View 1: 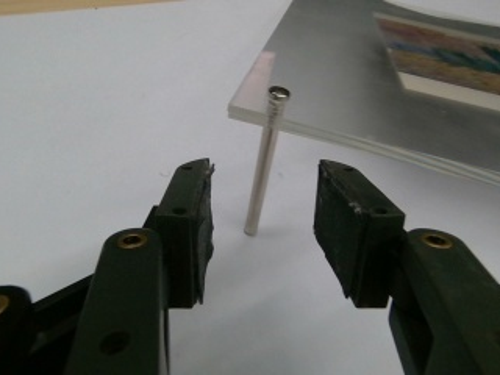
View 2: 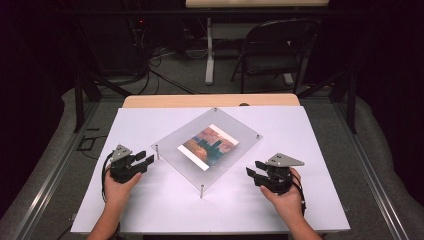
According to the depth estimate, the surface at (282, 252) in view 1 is 15.9 cm from the camera.
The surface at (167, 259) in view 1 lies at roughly 7.7 cm from the camera.
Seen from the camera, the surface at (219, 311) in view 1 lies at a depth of 13.6 cm.
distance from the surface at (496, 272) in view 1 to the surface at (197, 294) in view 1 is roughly 15.9 cm
